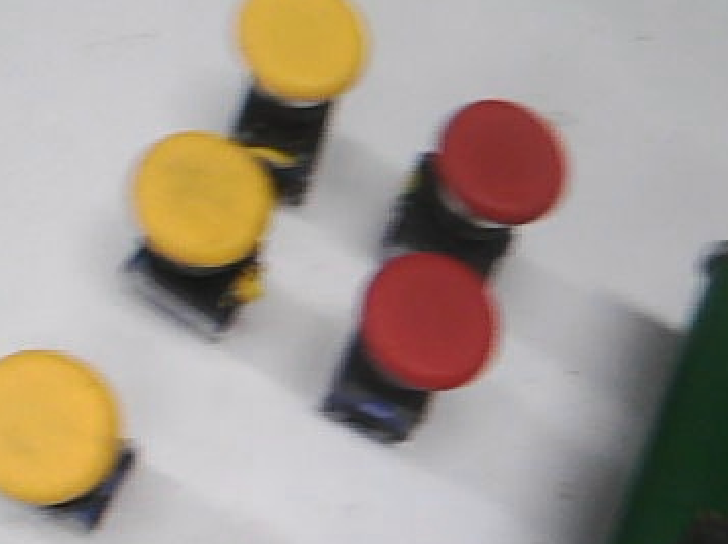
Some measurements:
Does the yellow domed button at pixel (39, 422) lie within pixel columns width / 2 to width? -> no
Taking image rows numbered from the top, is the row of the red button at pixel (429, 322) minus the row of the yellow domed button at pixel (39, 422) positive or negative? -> negative
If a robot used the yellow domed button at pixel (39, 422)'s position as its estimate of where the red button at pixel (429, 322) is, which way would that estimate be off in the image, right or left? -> left
